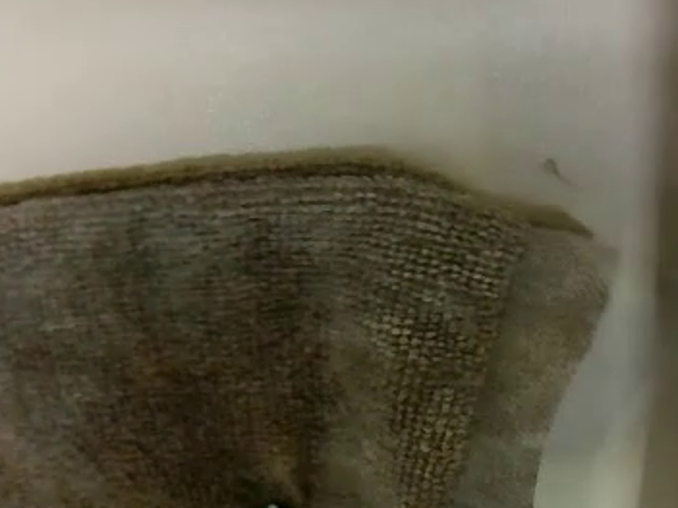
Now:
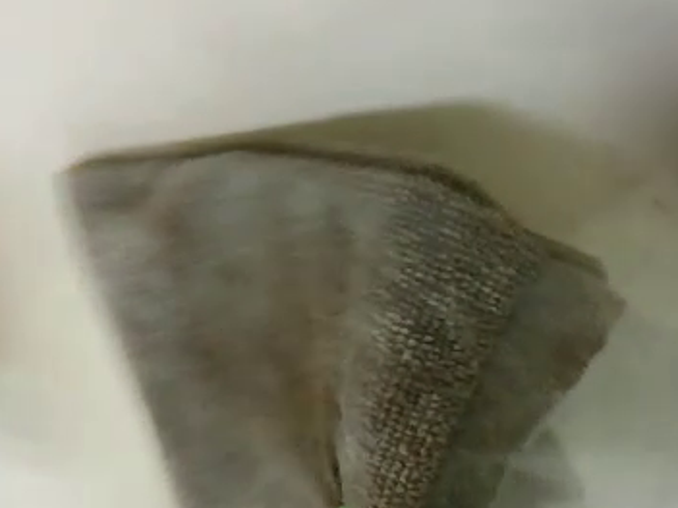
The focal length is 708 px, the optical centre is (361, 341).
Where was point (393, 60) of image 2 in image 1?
[206, 18]
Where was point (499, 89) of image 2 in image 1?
[348, 42]
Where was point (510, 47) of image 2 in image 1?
out of view
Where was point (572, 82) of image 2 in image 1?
[442, 25]
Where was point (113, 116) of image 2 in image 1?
out of view
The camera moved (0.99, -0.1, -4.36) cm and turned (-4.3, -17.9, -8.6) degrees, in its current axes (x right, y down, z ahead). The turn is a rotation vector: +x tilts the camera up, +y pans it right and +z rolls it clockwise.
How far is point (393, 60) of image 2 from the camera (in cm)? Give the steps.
Match in image 1: (206, 18)
Lens distortion: too large to triangulate
Estimated depth ≈ 15.2 cm
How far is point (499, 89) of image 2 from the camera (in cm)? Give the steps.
Match in image 1: (348, 42)
Lens distortion: too large to triangulate
Estimated depth ≈ 14.7 cm
